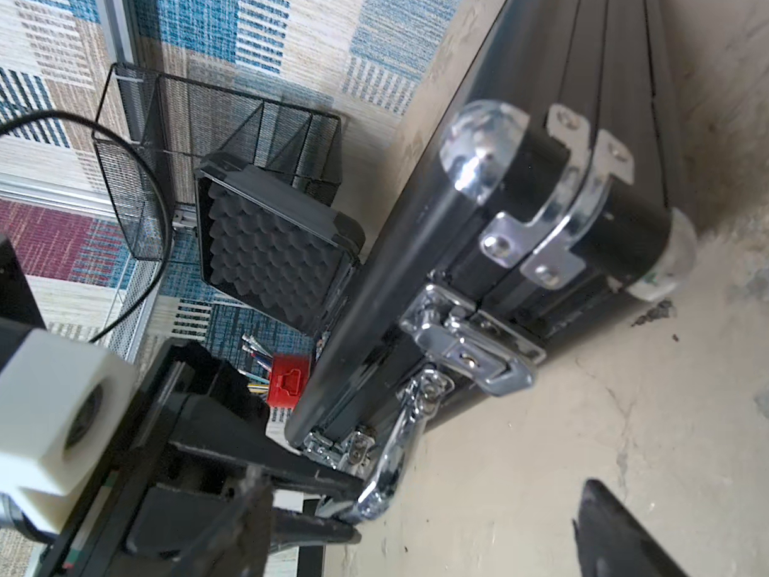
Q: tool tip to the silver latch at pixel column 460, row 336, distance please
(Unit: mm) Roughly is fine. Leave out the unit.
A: 52
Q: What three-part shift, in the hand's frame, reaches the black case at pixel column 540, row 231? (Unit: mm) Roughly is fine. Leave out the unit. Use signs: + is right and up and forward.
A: [27, 46, 34]
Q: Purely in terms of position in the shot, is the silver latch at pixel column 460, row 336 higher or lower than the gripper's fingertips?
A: higher
